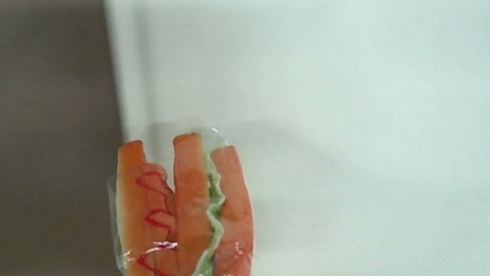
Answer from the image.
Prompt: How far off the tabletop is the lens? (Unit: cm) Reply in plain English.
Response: It's 21.7 cm up.

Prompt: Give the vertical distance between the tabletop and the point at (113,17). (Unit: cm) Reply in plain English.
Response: It's 0.0 cm up.

